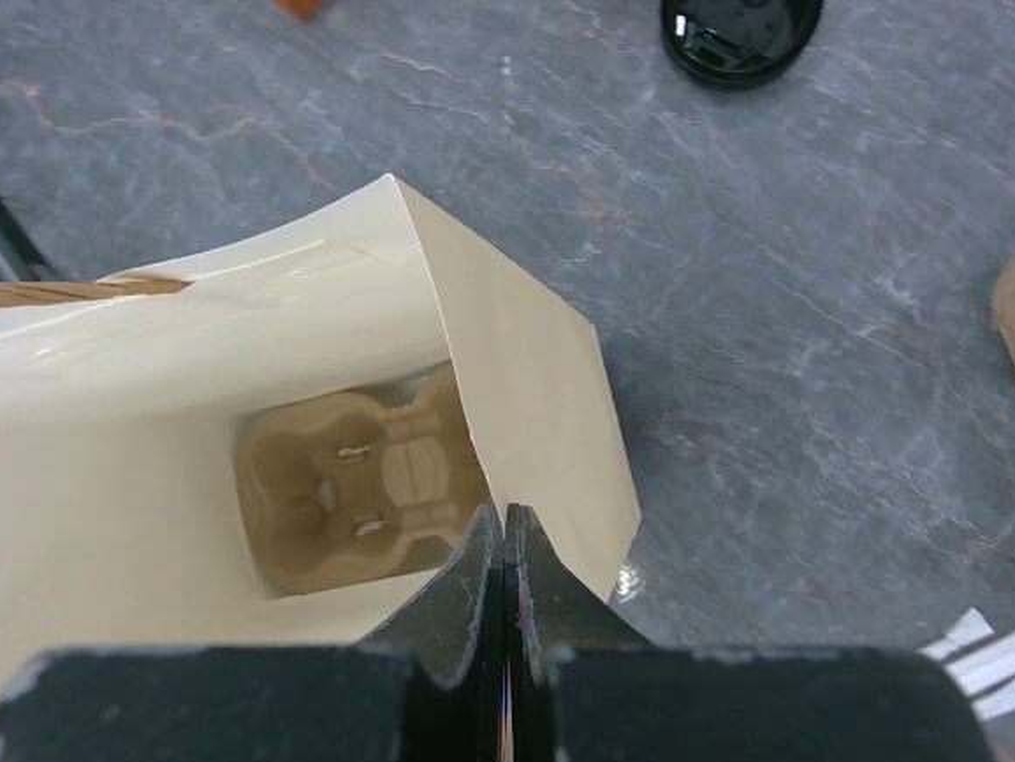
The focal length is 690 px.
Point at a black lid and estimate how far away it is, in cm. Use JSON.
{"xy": [727, 43], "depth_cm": 40.3}
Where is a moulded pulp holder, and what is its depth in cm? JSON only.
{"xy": [349, 479], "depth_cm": 38.9}
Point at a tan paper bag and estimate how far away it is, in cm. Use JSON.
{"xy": [102, 412], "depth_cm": 28.3}
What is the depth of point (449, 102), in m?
0.438
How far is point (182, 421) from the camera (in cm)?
33.4
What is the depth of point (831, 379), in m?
0.403
